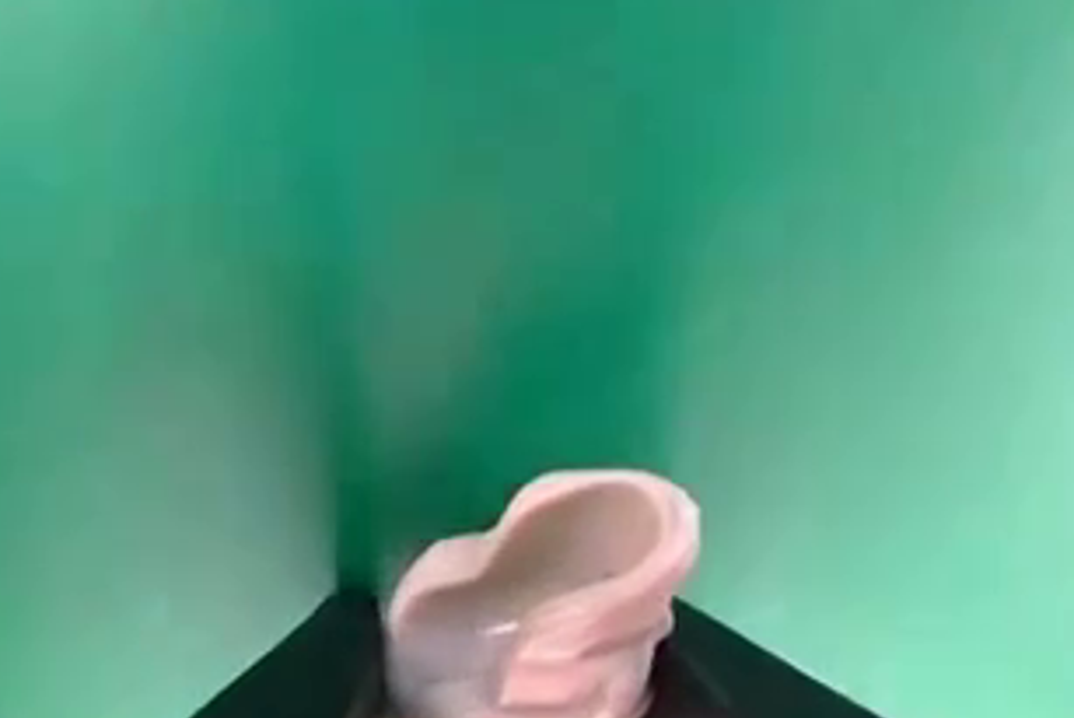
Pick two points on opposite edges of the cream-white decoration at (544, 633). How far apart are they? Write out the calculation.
Actual span ≈ 2.3 cm
Edges: (386, 633), (669, 633)
Apparent span = 669 - 386 = 283 px
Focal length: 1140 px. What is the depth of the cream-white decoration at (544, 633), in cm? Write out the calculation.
Depth = focal length · actual span / apparent span = 1140 · 2.3 / 283 = 9.3 cm
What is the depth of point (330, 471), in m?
0.101
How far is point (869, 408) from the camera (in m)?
0.102
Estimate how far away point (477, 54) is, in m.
0.083
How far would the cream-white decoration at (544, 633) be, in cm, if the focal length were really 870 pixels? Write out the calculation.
Depth = focal length · actual span / apparent span = 870 · 2.3 / 283 = 7.1 cm
